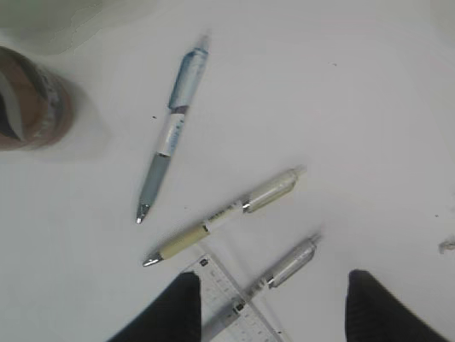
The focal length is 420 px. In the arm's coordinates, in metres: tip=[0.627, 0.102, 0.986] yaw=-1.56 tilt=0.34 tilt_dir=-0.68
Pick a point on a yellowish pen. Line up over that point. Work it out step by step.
Yellowish pen: pixel (224, 214)
Where the gripper would land: (211, 201)
Gap right in the image ≈ 0.010 m
Gap up in the image ≈ -0.009 m
Image right, in the arm's axes = (cos(yaw), sin(yaw)) = (cos(-1.56), sin(-1.56)) = (0.011, -1.000)
Image up, in the arm's axes = (-sin(yaw), cos(yaw)) = (1.000, 0.011)
Move = gap right × image right + gap up × image up = 0.010 × (0.011, -1.000) + (-0.009) × (1.000, 0.011) = (-0.009, -0.010) m
Goal = tip + move = (0.627, 0.102) + (-0.009, -0.010) = (0.618, 0.092) m
Distance to move = √((-0.009)² + (-0.010)²) = 0.013 m
Lined up before the move (within 0.02 m)? 0.013 < 0.02, so yes
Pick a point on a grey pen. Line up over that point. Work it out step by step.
Grey pen: pixel (271, 278)
Where the gripper would land: (211, 201)
Gap right in the image ≈ 0.047 m
Gap up in the image ≈ -0.063 m
Image right, in the arm's axes = (cos(yaw), sin(yaw)) = (cos(-1.56), sin(-1.56)) = (0.011, -1.000)
Image up, in the arm's axes = (-sin(yaw), cos(yaw)) = (1.000, 0.011)
Move = gap right × image right + gap up × image up = 0.047 × (0.011, -1.000) + (-0.063) × (1.000, 0.011) = (-0.062, -0.048) m
Goal = tip + move = (0.627, 0.102) + (-0.062, -0.048) = (0.565, 0.054) m
Distance to move = √((-0.062)² + (-0.048)²) = 0.078 m
Lined up before the move (within 0.02 m)? 0.078 ≥ 0.02, so no
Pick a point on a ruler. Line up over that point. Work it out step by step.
Ruler: pixel (258, 333)
Where the gripper would land: (211, 201)
Gap right in the image ≈ 0.039 m
Gap up in the image ≈ -0.111 m
Image right, in the arm's axes = (cos(yaw), sin(yaw)) = (cos(-1.56), sin(-1.56)) = (0.011, -1.000)
Image up, in the arm's axes = (-sin(yaw), cos(yaw)) = (1.000, 0.011)
Move = gap right × image right + gap up × image up = 0.039 × (0.011, -1.000) + (-0.111) × (1.000, 0.011) = (-0.111, -0.040) m
Goal = tip + move = (0.627, 0.102) + (-0.111, -0.040) = (0.516, 0.062) m
Distance to move = √((-0.111)² + (-0.040)²) = 0.118 m
Lined up before the move (within 0.02 m)? 0.118 ≥ 0.02, so no
